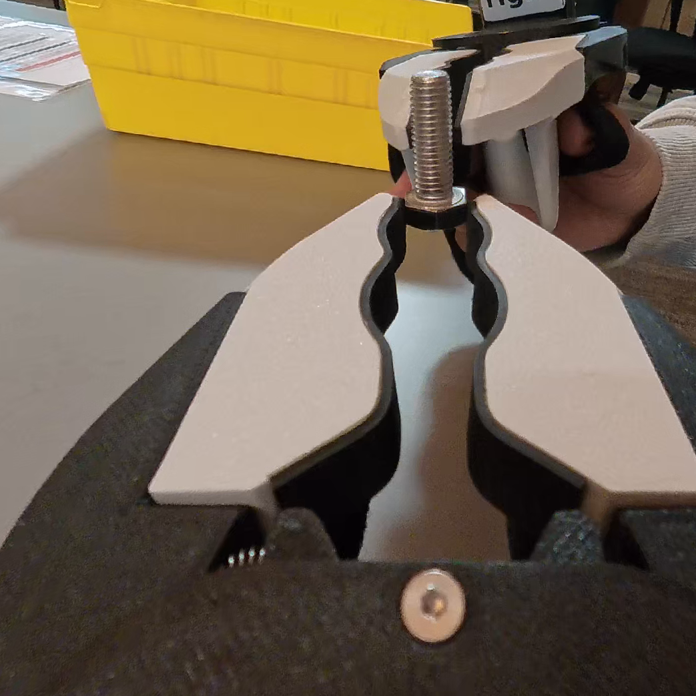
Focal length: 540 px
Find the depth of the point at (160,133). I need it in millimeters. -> 419 mm
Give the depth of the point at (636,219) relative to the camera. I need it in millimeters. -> 253 mm
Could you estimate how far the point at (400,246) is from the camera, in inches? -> 4.6 in
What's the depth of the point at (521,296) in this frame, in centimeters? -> 9.0 cm
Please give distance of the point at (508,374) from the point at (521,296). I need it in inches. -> 0.7 in
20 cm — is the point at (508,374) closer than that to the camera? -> yes
